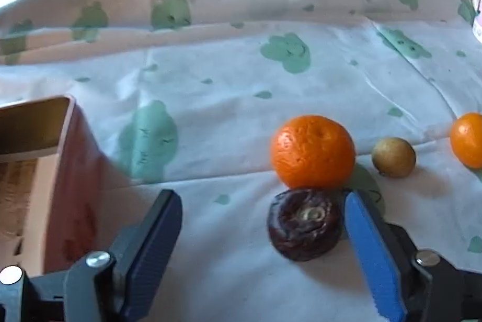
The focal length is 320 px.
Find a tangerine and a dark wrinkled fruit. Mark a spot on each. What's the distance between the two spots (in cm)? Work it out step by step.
Tangerine: at (311, 152), depth ≈ 15.9 cm
Dark wrinkled fruit: at (305, 218), depth ≈ 14.2 cm
Difference across the image ≈ 2.9 cm
Depth difference = 15.9 − 14.2 = 1.7 cm
Distance = √(difference across the image² + depth difference²) = √(2.9² + 1.7²) = 3.4 cm
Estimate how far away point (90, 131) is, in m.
0.177
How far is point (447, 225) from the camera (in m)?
0.157
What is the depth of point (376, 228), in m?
0.089
